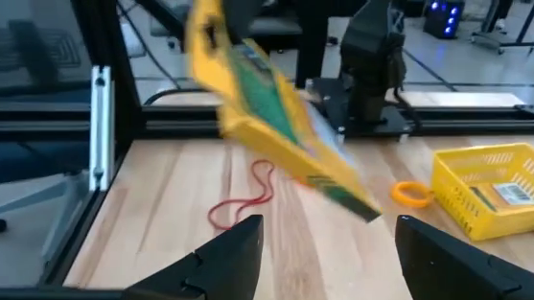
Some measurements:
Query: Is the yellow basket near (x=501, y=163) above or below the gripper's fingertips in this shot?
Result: The yellow basket near (x=501, y=163) appears above the gripper's fingertips in the shot.
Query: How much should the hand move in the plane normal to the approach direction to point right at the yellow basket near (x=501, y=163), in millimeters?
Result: It's 265 mm to the right and 80 mm down in the gripper's frame.
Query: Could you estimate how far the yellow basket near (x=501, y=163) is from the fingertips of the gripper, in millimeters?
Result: The gap is 412 mm.
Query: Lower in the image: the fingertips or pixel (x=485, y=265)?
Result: Pixel (x=485, y=265) is lower in the image.
